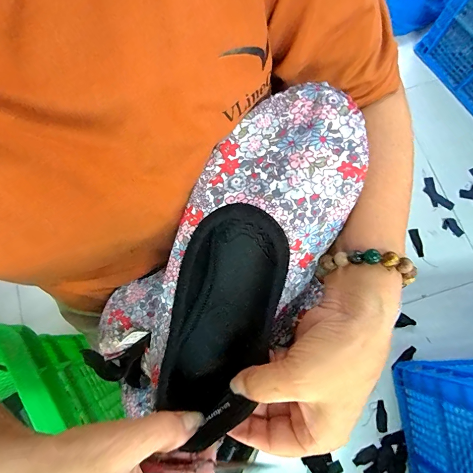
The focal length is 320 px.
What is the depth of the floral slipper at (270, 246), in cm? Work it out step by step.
Edge pixels: (323, 84), (182, 451)
True span across the line of sight ≈ 26.3 cm
Span in the image = √((323 − 182)² + (451 − 84)²) = 393 px
Depth = focal length × true span ÷ span in the image = 320 × 26.3 ÷ 393 = 21.4 cm
